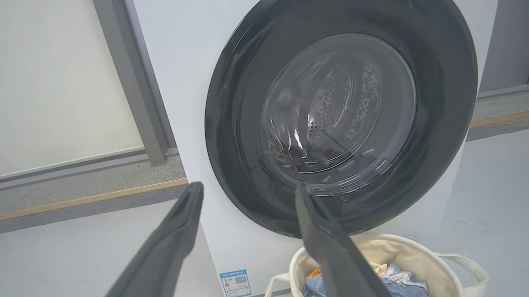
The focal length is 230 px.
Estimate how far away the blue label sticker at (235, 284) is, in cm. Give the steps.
Physical size ≈ 6.4 cm
Endpoints: (223, 287), (248, 281)
Size in pixels = √((248 − 223)² + (287 − 281)²) = 26 px
Depth = focal length × physical size / size in pixels = 230 × 6.4 / 26 = 56.6 cm
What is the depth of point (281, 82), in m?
0.38
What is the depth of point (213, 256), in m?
0.52
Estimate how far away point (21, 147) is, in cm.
108.9
